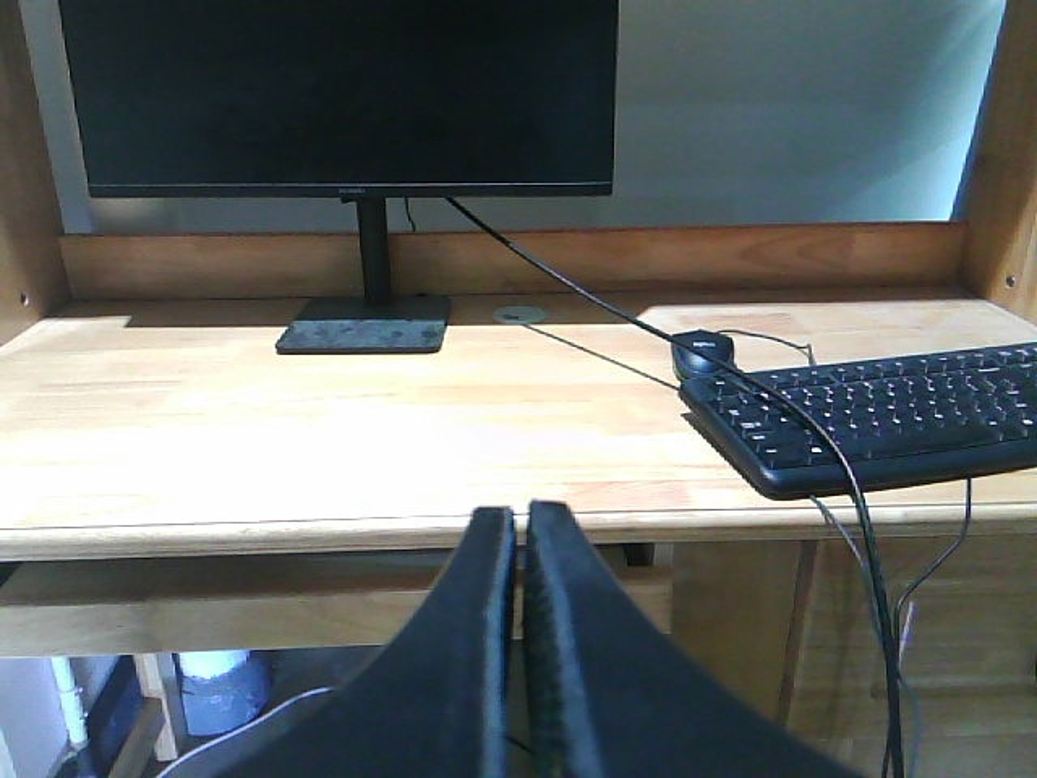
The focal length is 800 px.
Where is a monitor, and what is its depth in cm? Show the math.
Position in the image: (337, 98)
Edges: (86, 175), (610, 175)
Size in pixels = 610 - 86 = 524 px
Actual size ≈ 53.4 cm
Depth = focal length × actual size / size in pixels = 800 × 53.4 / 524 = 81.5 cm
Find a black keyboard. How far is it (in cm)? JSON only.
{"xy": [875, 414], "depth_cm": 63.3}
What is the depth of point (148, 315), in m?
0.951
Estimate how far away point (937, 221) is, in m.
1.067
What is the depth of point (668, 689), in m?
0.071
